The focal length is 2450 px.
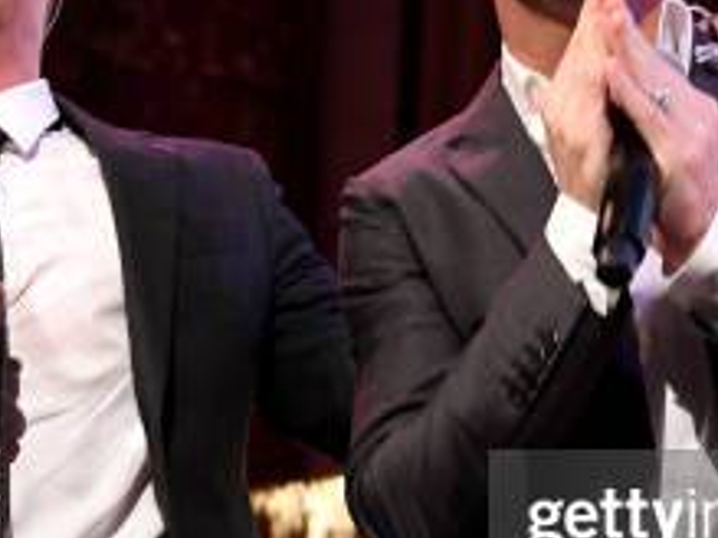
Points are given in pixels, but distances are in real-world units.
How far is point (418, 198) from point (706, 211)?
347 mm

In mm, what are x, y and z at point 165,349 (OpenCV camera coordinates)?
(-164, 68, 2076)

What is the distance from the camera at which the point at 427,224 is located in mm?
1988

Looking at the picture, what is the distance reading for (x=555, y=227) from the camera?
1.77 meters

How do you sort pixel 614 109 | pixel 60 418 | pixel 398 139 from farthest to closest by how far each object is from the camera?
pixel 398 139, pixel 60 418, pixel 614 109

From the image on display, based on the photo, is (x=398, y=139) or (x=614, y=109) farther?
(x=398, y=139)

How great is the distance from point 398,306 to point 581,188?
0.28 meters

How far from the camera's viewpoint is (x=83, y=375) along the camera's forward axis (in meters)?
2.06

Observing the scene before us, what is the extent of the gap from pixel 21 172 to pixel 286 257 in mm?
263

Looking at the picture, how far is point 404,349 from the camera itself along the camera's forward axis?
1939 millimetres

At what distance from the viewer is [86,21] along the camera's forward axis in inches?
220

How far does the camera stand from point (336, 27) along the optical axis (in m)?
5.57

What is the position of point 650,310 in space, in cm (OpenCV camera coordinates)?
(22, 3, 187)

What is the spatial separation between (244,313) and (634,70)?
56 centimetres

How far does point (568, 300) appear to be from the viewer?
5.68 ft

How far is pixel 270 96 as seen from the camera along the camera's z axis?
19.0 feet

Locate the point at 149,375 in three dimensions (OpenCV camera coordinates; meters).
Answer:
(-0.18, 0.09, 2.04)

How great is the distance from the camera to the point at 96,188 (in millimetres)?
2209

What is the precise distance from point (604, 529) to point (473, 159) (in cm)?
36

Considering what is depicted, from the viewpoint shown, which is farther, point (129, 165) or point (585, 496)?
point (129, 165)

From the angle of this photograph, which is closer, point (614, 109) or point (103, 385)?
point (614, 109)

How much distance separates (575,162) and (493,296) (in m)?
0.22

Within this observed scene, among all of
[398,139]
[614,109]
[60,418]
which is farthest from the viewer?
[398,139]
